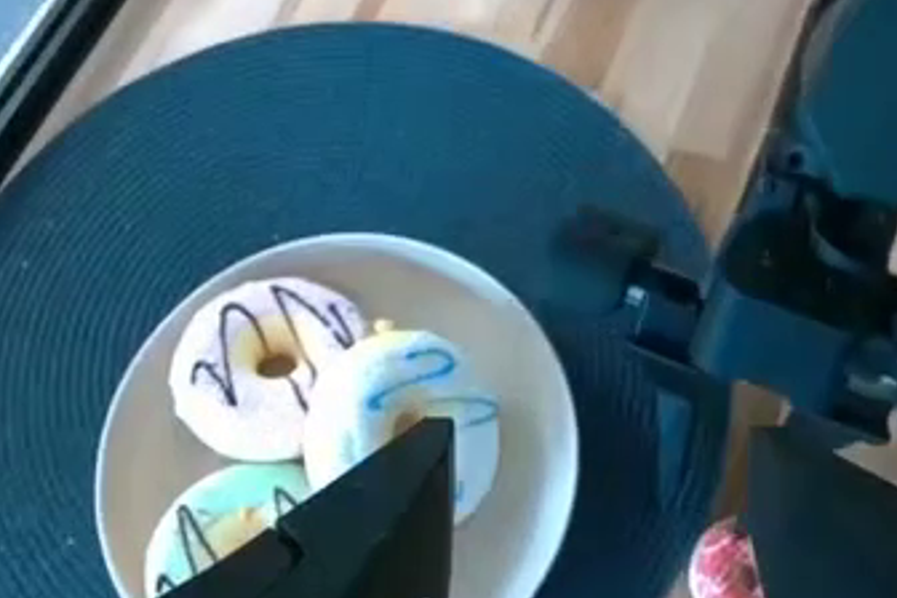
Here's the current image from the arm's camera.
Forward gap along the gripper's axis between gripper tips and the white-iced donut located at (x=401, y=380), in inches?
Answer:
8.7
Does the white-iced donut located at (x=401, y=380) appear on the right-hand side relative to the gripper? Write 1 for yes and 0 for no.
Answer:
0
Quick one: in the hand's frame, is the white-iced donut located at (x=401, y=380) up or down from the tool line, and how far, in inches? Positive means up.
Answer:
-3.4
